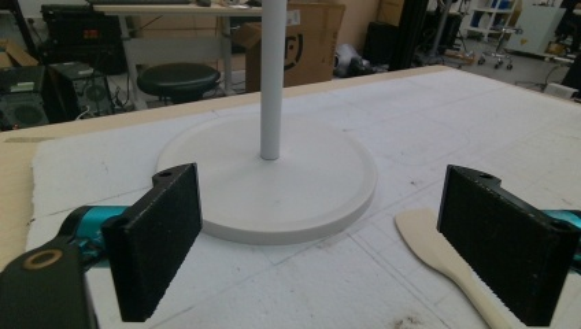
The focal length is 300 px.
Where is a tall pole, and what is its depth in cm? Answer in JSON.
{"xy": [269, 128], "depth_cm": 27.5}
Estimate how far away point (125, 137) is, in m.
0.336
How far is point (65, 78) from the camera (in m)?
1.336
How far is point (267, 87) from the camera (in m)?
0.255
